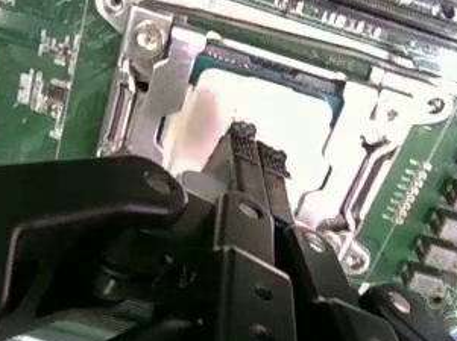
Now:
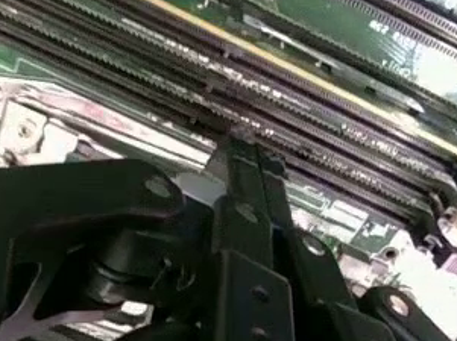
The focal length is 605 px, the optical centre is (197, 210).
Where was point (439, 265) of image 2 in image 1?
out of view
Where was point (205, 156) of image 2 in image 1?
[339, 40]
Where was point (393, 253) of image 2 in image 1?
out of view
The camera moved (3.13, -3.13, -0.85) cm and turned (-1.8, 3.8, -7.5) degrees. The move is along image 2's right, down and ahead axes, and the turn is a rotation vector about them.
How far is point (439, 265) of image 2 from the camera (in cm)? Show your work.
Same point in image 1: out of view, so can't triangulate
Depth ≈ 16.3 cm
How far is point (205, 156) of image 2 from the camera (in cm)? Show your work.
Same point in image 1: (339, 40)
Lens distortion: small
Corrected for the turn = (339, 40) rotated by (1.8, -3.8, 7.5) degrees = (320, 39)
Shift in y = 39 - 156 = -117 px
Pixels from centre = 39 - 210 = -171 px
Depth = (focal length * move down - pixels from centre * move ahead) / shift = (605 * (-3.13) - (-171) * (-0.85)) / (-117) = (-1893.65 - 145.35) / (-117) = -2039 / (-117) = 17.4 cm
